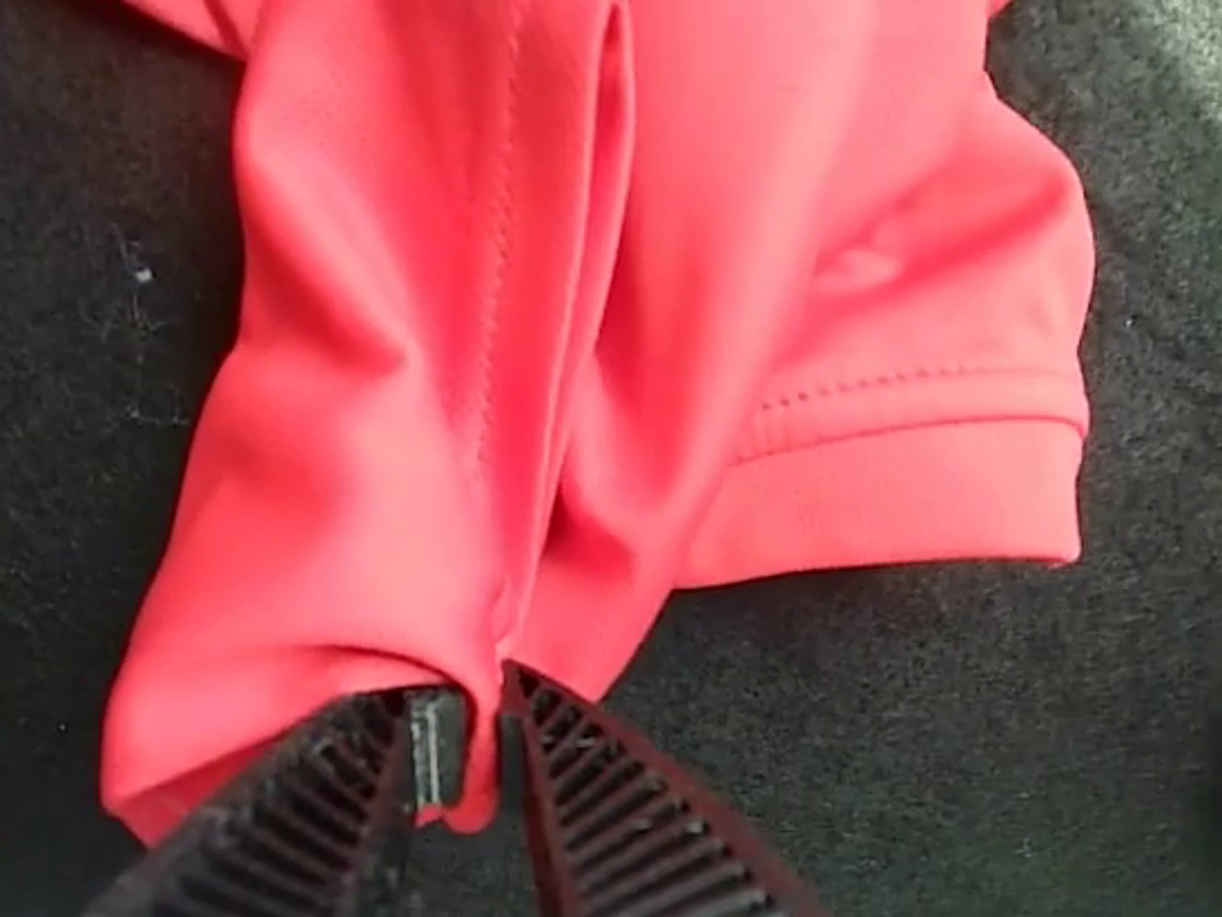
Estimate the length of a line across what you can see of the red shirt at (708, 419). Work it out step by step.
True size ≈ 12.8 cm
Edge pixels: (201, 419), (1087, 419)
Size in pixels = 1087 - 201 = 886 px
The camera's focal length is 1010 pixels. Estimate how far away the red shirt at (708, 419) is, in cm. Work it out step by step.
Depth = focal length · true size / size in pixels = 1010 · 12.8 / 886 = 14.6 cm
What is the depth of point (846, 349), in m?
0.15
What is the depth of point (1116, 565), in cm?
19.6
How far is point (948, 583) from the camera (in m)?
0.20
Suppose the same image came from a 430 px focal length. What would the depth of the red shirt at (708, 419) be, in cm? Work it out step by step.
Depth = focal length · true size / size in pixels = 430 · 12.8 / 886 = 6.2 cm
